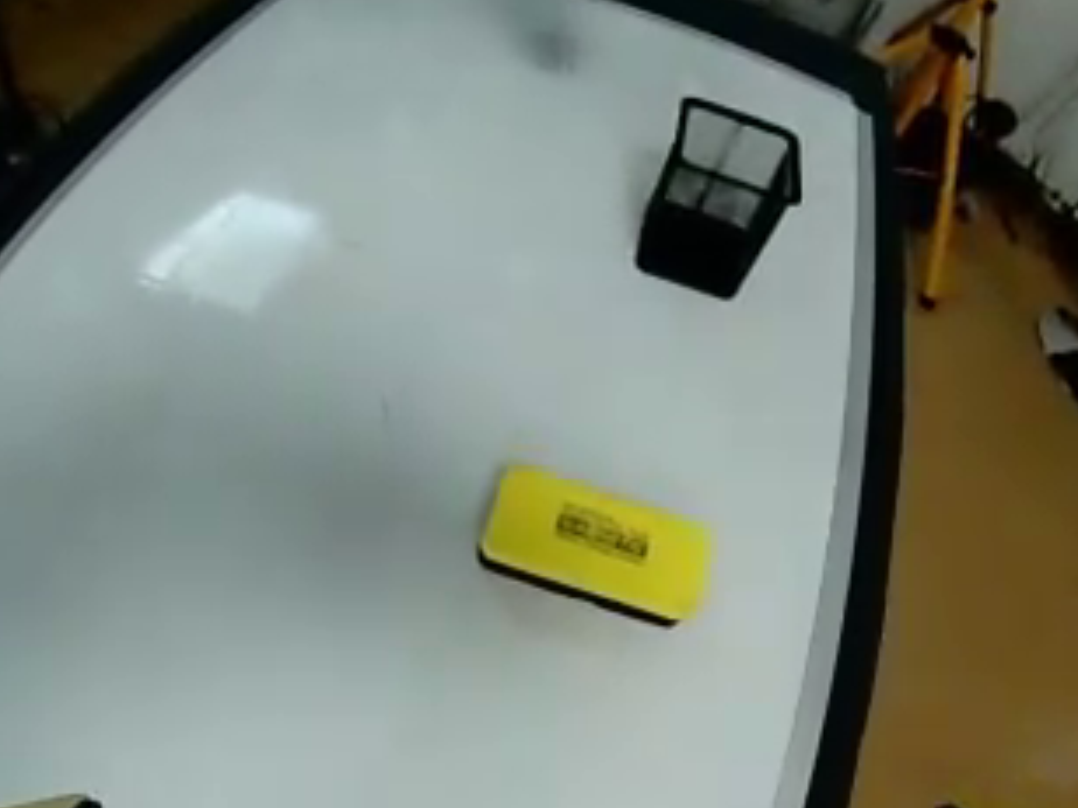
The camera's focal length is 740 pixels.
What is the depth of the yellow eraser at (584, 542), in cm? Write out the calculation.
Actual size ≈ 10.8 cm
Edge pixels: (493, 511), (704, 584)
Size in the image = √((704 - 493)² + (584 - 511)²) = 223 px
Depth = focal length × actual size / size in the image = 740 × 10.8 / 223 = 35.8 cm
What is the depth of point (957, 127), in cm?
139.7
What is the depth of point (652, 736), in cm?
34.0
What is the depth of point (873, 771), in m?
1.139
